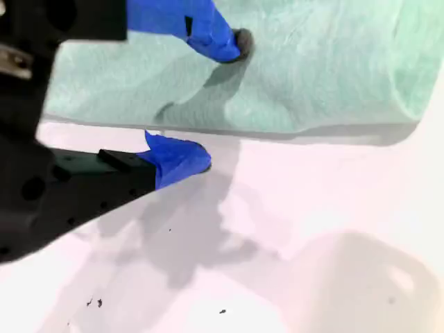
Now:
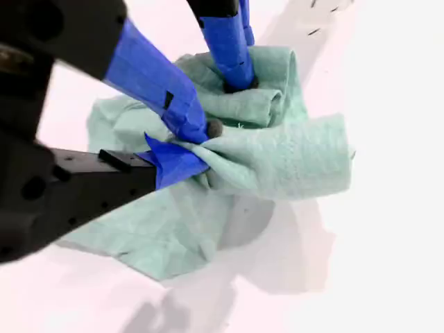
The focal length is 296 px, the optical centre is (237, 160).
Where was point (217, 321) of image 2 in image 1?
[140, 226]
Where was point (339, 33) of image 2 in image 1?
out of view
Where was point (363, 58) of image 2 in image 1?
out of view
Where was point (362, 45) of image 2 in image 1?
out of view
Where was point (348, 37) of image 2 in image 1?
out of view
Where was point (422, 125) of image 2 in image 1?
out of view
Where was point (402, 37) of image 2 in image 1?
out of view
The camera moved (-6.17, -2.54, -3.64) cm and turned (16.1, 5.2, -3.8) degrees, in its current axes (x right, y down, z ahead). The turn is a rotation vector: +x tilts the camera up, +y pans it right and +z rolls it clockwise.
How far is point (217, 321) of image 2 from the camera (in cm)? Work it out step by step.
Match in image 1: (140, 226)
Lens distortion: too large to triangulate
Estimated depth ≈ 18.4 cm
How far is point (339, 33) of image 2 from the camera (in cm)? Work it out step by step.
Match in image 1: out of view, so can't triangulate
Estimated depth ≈ 23.7 cm
